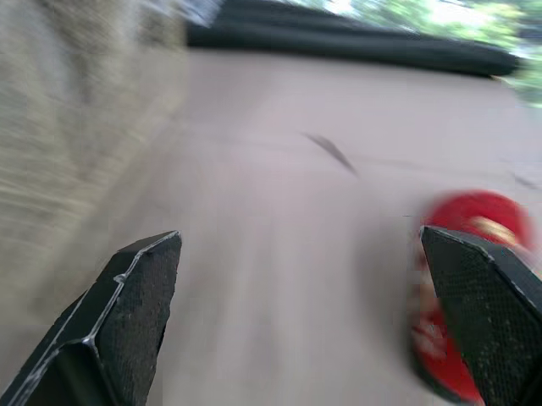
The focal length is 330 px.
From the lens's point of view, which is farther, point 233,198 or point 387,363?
point 233,198

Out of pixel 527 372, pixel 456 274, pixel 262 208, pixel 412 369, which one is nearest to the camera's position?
pixel 527 372

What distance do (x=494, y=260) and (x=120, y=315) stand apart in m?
0.08

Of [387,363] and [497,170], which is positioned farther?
[497,170]

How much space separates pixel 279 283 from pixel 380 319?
0.201 feet

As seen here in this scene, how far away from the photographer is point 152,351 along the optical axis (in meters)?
0.08

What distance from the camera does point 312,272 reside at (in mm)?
207

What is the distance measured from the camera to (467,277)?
3.06 inches

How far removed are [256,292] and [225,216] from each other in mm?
60

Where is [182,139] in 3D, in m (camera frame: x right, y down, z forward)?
(-0.074, -0.055, 0.280)

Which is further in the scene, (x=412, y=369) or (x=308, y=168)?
(x=308, y=168)

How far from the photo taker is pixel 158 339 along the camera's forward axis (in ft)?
0.27

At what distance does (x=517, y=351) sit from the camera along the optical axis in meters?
0.06

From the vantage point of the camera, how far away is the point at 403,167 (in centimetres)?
28.8

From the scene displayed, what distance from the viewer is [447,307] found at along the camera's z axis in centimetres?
8.6

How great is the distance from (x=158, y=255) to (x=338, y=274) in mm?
145

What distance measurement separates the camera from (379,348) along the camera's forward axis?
6.95 inches

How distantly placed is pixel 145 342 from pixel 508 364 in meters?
0.08

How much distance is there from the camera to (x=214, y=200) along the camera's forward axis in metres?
0.24

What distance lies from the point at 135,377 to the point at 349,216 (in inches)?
7.70

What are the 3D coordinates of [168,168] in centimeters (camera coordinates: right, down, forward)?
(-7.8, -2.7, 25.4)

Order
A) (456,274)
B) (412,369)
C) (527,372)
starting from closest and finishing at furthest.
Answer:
(527,372)
(456,274)
(412,369)

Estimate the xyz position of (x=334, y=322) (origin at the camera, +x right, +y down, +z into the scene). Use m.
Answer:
(0.036, 0.066, 0.185)
